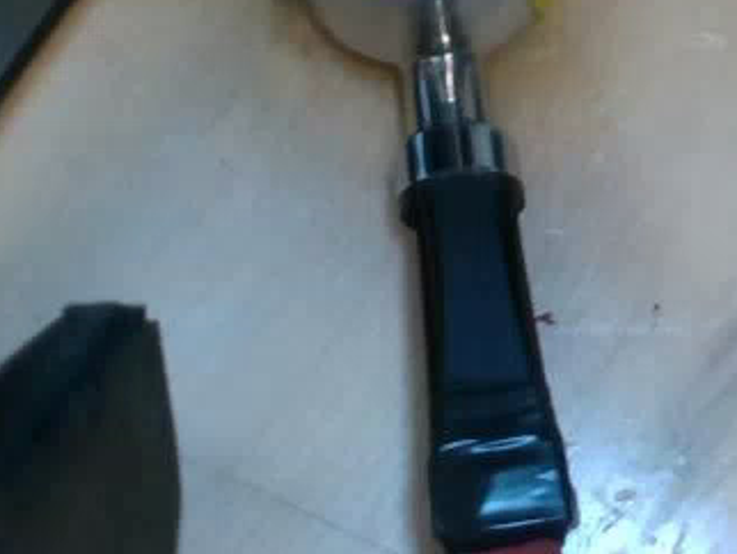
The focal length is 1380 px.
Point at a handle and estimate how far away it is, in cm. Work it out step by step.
Pixel: (500, 488)
Opposite edges: (446, 176), (508, 544)
Size in the image = sqrt((508 - 446)**2 + (544 - 176)**2) = 373 px
Actual size ~ 7.0 cm
Depth = focal length * actual size / size in the image = 1380 * 7.0 / 373 = 25.9 cm
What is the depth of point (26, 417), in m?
0.093
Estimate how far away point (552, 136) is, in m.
0.305
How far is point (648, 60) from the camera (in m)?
0.315
